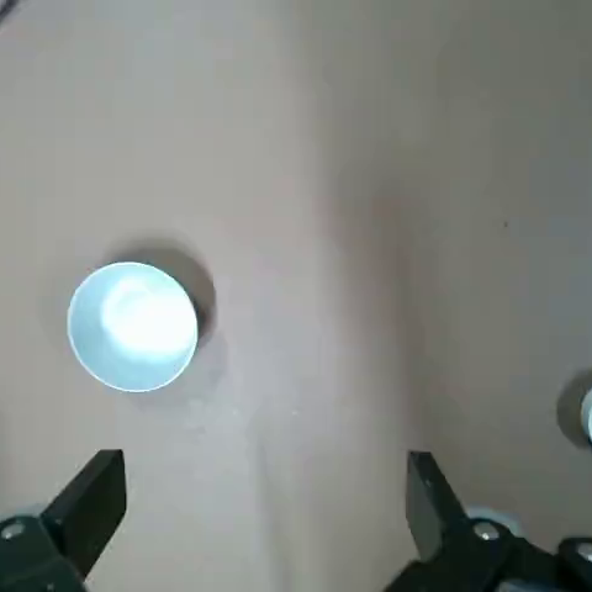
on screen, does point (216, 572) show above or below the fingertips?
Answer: Point (216, 572) appears below the fingertips in the image.
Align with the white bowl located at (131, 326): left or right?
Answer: Left, judging by the image.
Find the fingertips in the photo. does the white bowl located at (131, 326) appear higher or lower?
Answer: The white bowl located at (131, 326) is higher in the photo.
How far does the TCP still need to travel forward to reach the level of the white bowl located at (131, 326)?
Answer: Roughly 312 mm ahead of the tips.
